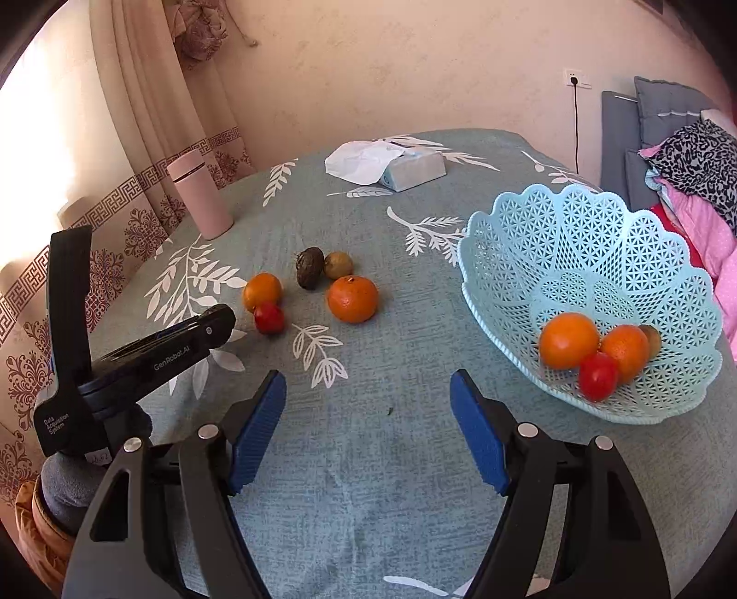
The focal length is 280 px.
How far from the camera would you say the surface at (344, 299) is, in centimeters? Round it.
about 21 centimeters
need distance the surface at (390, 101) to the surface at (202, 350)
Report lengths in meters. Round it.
about 1.13 meters
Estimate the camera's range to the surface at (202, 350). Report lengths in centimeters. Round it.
about 15 centimeters
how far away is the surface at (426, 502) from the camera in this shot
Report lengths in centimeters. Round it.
about 12 centimeters
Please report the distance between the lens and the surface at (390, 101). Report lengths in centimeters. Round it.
about 90 centimeters
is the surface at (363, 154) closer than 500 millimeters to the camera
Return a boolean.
true
